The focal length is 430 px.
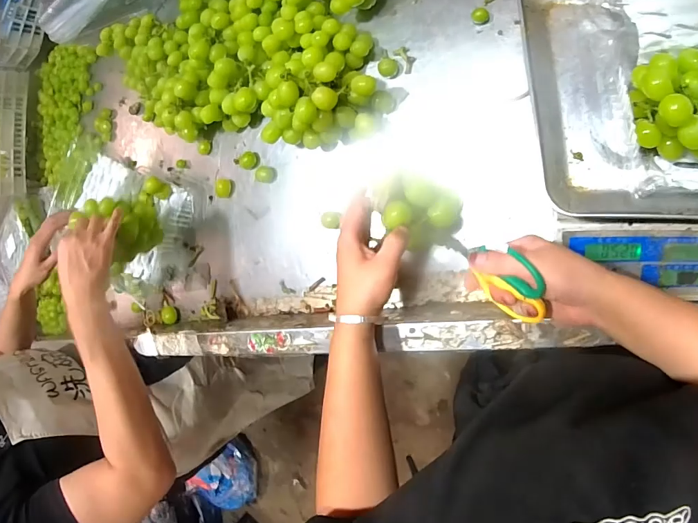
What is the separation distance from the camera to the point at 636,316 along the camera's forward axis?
0.823 ft

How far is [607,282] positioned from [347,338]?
0.23 metres

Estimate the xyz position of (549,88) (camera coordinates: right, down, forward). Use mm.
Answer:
(162, -158, 318)

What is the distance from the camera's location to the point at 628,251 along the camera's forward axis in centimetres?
32.7

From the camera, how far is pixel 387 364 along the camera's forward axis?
1449 millimetres

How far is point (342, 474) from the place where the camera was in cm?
34.0

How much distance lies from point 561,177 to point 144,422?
1.537 feet

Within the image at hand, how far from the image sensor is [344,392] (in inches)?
14.49

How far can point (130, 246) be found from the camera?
0.52 metres

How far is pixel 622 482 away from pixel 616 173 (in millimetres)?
259

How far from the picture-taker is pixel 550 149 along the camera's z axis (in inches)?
12.50

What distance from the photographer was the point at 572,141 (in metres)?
0.32

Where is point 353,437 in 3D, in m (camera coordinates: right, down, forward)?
(0.000, 0.154, 0.353)

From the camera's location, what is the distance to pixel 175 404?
606mm

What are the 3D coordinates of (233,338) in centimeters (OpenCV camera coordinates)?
(-14.7, 9.0, 51.3)
